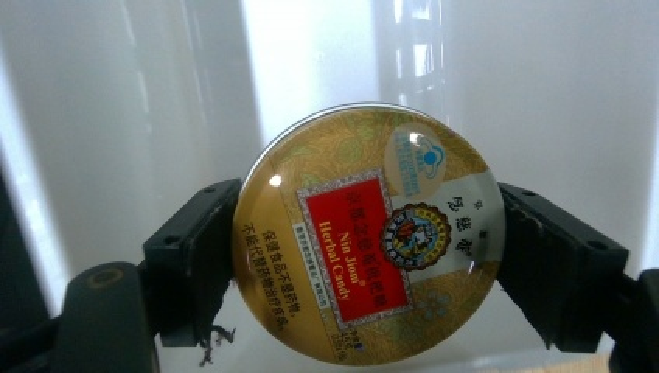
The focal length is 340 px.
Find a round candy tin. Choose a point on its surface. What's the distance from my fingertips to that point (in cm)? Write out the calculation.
Where the fingertips would meet: at (355, 205), depth: about 11.2 cm
Round candy tin: at (369, 229), depth: about 7.7 cm
Forward = object depth - fingertip depth = 7.7 - 11.2 = -3.5 cm
Right of the fingertips: about 0.0 cm
Down from the fingertips: about 0.3 cm
Distance = sqrt(forward^2 + right^2 + down^2) = sqrt((-3.5)^2 + 0.0^2 + 0.3^2) = 3.5 cm
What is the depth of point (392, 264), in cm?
7.9
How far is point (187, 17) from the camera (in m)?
0.20
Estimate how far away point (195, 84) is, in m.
0.20
